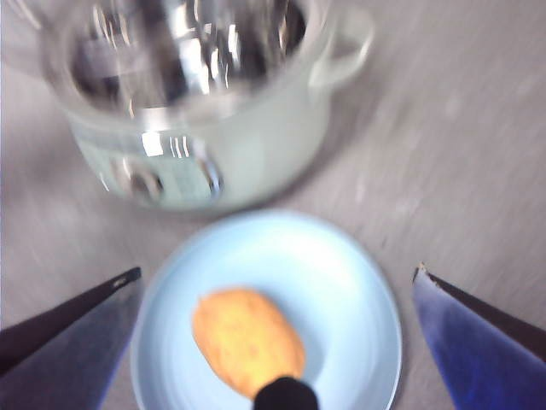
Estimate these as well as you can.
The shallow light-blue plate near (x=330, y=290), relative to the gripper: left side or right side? right
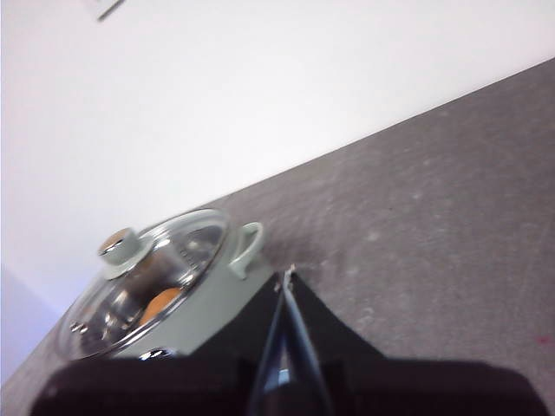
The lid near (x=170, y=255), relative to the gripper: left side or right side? left
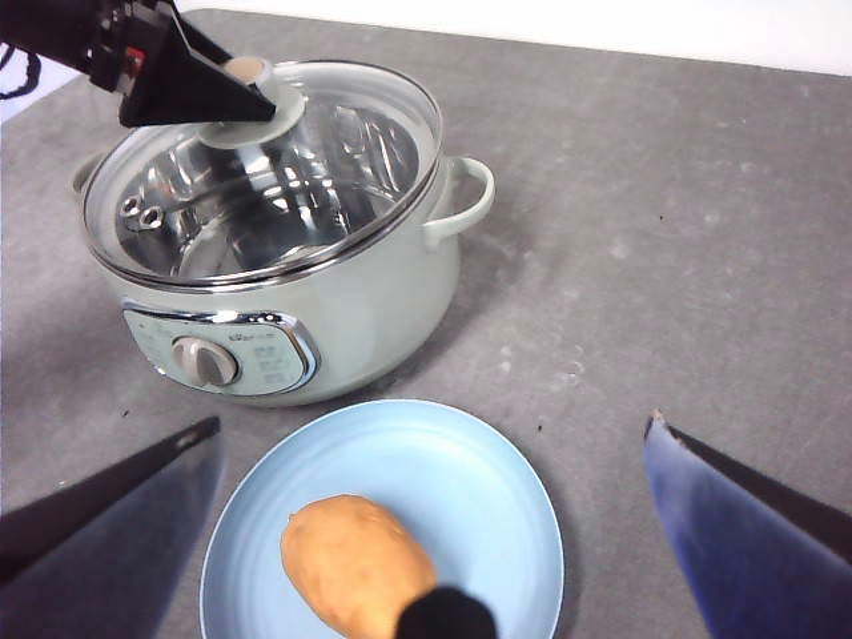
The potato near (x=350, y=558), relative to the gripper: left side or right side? left
